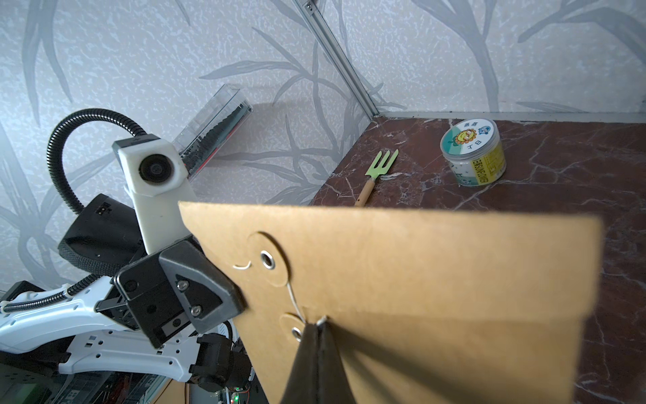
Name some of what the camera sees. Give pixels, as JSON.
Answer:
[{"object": "string", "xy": [292, 297]}]

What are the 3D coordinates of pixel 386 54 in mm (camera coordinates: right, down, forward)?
(186, -364, 595)

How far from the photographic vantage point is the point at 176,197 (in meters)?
0.180

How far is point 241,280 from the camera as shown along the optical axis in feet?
0.414

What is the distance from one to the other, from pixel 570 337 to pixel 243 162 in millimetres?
726

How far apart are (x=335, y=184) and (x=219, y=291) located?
2.018 feet

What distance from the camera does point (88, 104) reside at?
20.20 inches

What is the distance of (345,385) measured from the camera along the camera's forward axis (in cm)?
6.4

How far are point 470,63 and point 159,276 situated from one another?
0.613 meters

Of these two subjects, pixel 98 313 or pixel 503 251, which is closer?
pixel 503 251

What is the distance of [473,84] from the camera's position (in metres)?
0.495

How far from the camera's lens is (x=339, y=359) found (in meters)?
0.073

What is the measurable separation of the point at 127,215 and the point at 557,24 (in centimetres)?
61.2

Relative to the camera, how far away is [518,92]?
0.442 meters

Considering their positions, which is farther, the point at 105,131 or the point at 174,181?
the point at 105,131

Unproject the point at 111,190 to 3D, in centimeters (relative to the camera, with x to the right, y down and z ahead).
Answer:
(-52.0, -3.1, 57.8)

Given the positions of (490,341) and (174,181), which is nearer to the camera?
(490,341)

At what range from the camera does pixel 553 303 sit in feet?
0.135
